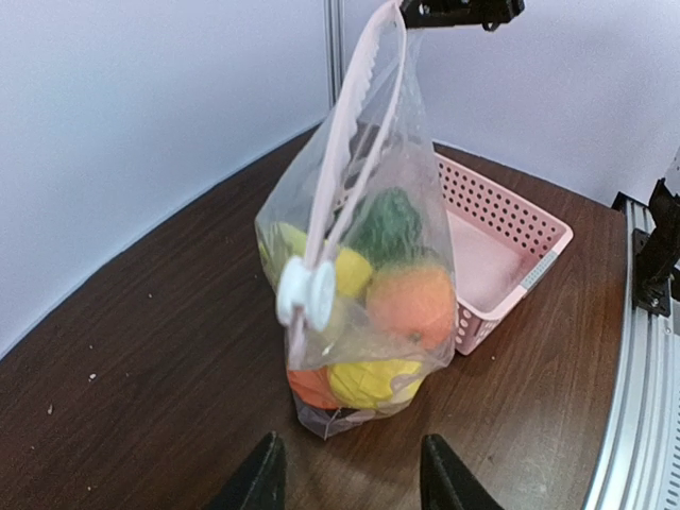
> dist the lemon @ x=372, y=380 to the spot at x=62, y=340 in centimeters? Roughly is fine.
~44 cm
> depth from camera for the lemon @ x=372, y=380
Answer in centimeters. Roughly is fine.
About 23 cm.
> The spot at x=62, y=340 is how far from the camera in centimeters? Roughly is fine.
About 38 cm.
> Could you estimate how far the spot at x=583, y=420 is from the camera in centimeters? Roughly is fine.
30 cm.
